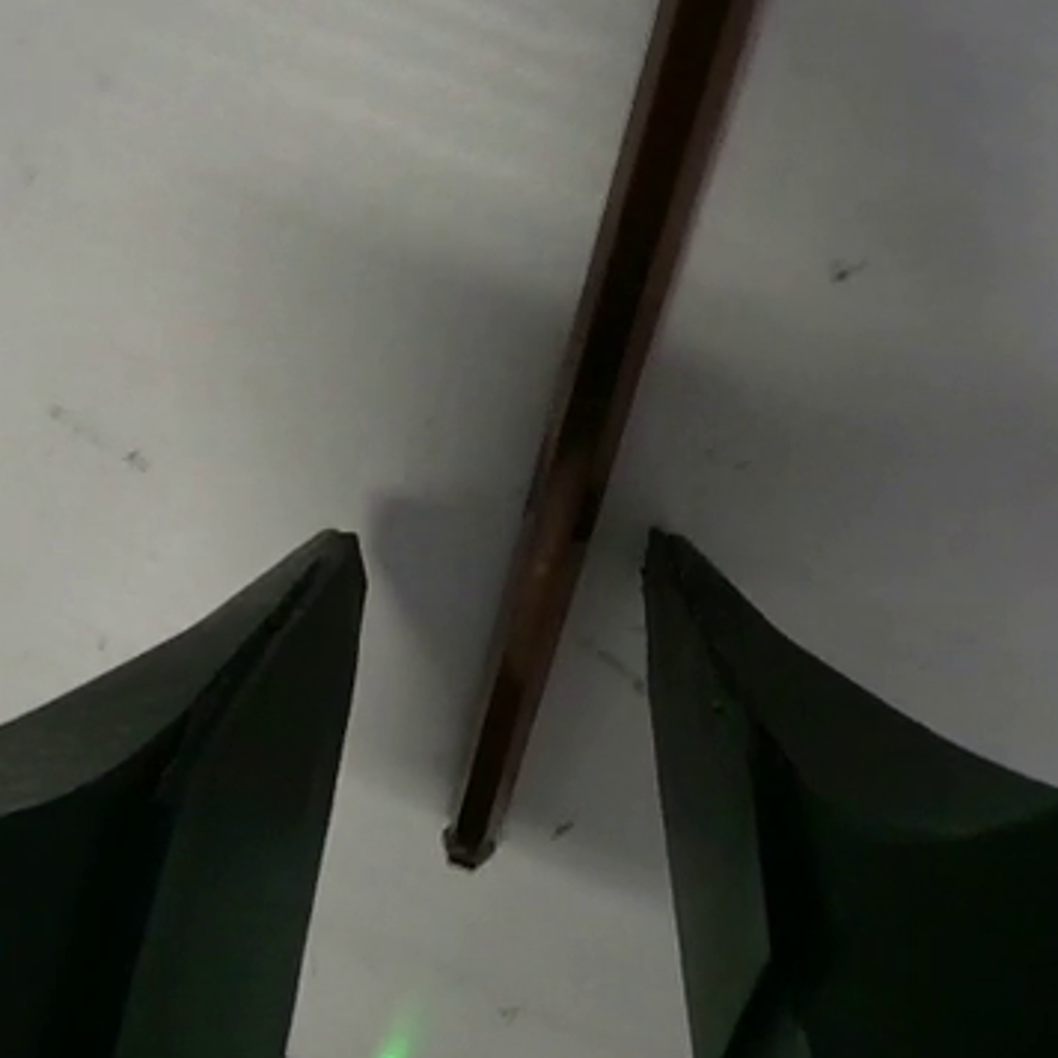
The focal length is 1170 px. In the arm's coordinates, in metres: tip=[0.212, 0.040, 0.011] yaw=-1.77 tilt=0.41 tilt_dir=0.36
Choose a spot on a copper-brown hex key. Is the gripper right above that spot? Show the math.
Copper-brown hex key: at (690, 72)
Going straight down, the gripper lands at: (506, 549)
Gap right in the picture ≈ 0.020 m
Gap up in the picture ≈ 0.063 m
Picture right, in the arm's axes = (cos(yaw), sin(yaw)) = (cos(-1.77), sin(-1.77)) = (-0.198, -0.980)
Picture up, in the arm's axes = (-sin(yaw), cos(yaw)) = (0.980, -0.198)
Move = gap right × picture right + gap up × picture up = 0.020 × (-0.198, -0.980) + 0.063 × (0.980, -0.198) = (0.058, -0.032) m
Target = tip + move = (0.212, 0.040) + (0.058, -0.032) = (0.270, 0.008) m
Distance to move = √(0.058² + (-0.032)²) = 0.066 m
Lined up (within 0.02 m)? 0.066 ≥ 0.02, so no
